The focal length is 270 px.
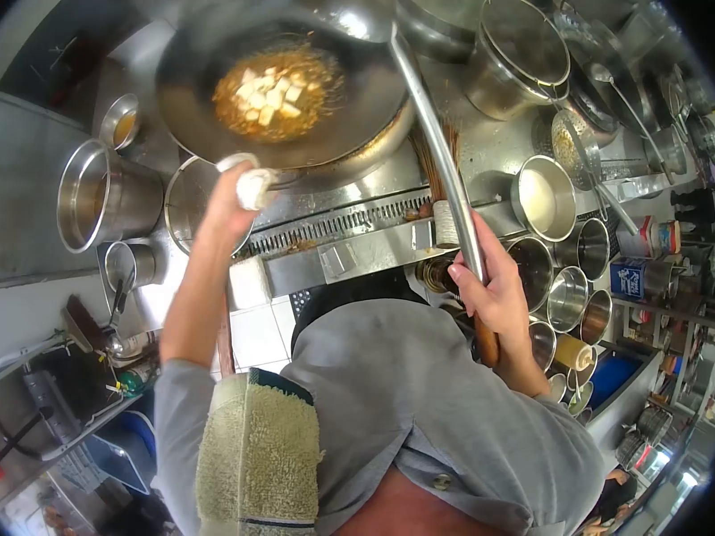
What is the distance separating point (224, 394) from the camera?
16.8 centimetres

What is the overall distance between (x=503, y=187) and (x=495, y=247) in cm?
42.3

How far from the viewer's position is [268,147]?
0.405 metres

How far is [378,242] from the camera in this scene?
551 millimetres

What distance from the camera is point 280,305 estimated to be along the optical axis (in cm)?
136.3

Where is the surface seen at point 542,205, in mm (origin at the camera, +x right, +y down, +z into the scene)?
(460, -153, 550)

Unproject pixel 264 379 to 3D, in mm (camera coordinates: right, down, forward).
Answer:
(-63, 78, 171)

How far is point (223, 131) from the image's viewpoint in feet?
1.260

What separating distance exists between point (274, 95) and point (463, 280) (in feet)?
1.489

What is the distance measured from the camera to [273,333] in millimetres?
1350

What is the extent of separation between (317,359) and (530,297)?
54.4cm

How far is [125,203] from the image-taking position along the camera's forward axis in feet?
1.301

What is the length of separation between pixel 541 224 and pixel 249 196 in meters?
0.628

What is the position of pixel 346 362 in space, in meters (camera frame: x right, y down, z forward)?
(-0.011, 0.101, 0.280)

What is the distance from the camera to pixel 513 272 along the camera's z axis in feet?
0.810

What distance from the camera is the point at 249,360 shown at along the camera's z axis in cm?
134.6
